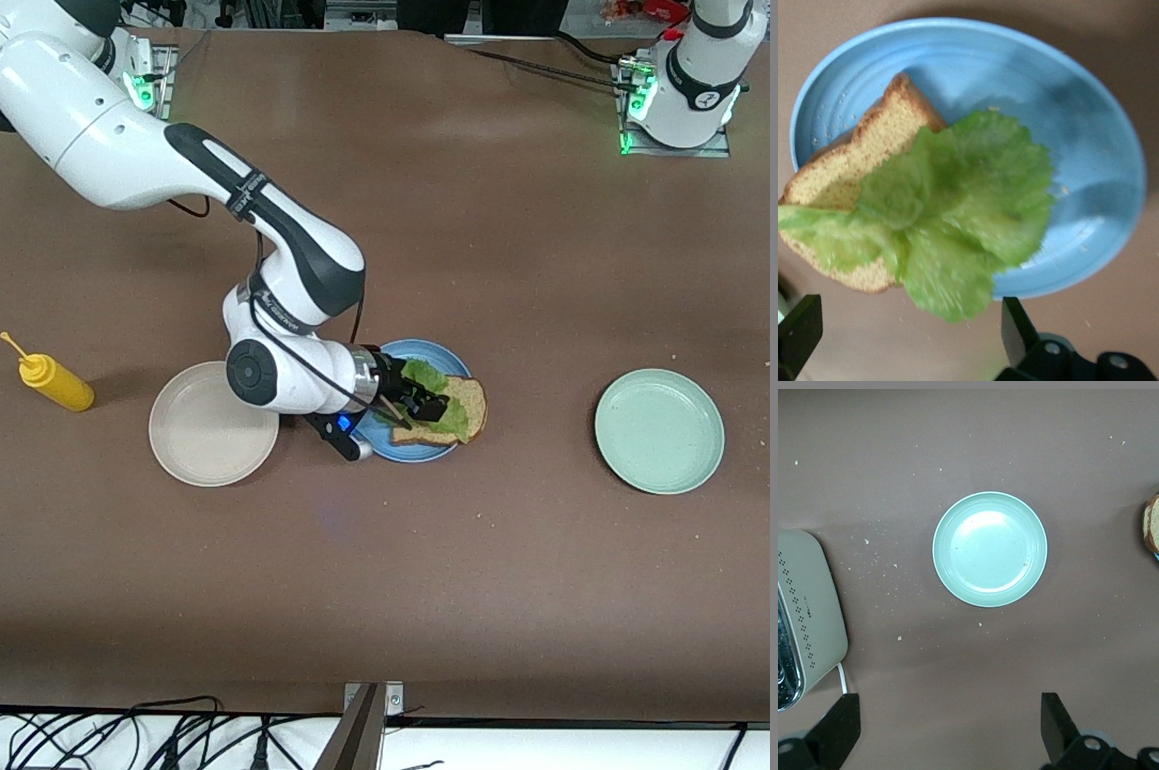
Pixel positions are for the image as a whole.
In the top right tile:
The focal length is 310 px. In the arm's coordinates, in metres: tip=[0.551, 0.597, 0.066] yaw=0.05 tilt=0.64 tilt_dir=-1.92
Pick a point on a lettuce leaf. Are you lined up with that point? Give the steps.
Lettuce leaf: pixel (950, 213)
Where the gripper would land, going straight down: (926, 271)
Error right in the picture: about 0.010 m
Error up in the picture: about 0.035 m
Picture right, in the arm's axes = (cos(yaw), sin(yaw)) = (cos(0.05), sin(0.05)) = (0.999, 0.050)
Picture up, in the arm's axes = (-sin(yaw), cos(yaw)) = (-0.050, 0.999)
Move = error right * picture right + error up * picture up = 0.010 * (0.999, 0.050) + 0.035 * (-0.050, 0.999) = (0.008, 0.035) m
Target = tip + move = (0.551, 0.597) + (0.008, 0.035) = (0.559, 0.632) m
Distance to move = sqrt(0.008^2 + 0.035^2) = 0.036 m
Lined up (within 0.02 m)? 0.036 >= 0.02, so no
